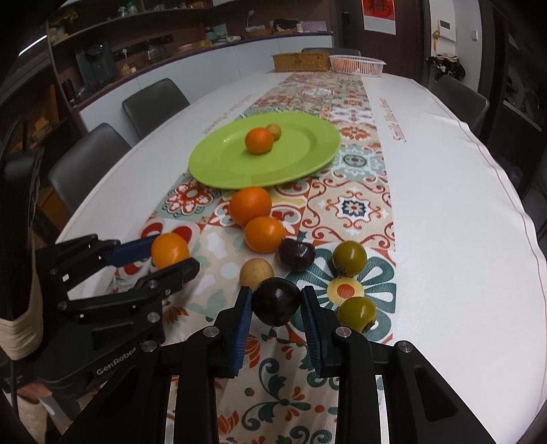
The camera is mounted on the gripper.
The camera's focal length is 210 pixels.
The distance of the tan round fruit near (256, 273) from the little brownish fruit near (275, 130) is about two hundred twenty-seven millimetres.
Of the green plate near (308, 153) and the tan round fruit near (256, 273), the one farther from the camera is the green plate.
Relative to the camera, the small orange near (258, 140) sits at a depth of two hundred sixty millimetres.
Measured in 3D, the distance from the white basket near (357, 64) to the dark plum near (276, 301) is nine hundred eighty-two millimetres.
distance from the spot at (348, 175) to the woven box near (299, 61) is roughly eight hundred fifty-six millimetres
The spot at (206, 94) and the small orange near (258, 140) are one thousand four hundred forty-one millimetres apart.
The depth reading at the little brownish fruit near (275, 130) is two hundred eighty-five millimetres.
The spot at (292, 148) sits two hundred seventy-seven millimetres from the camera.
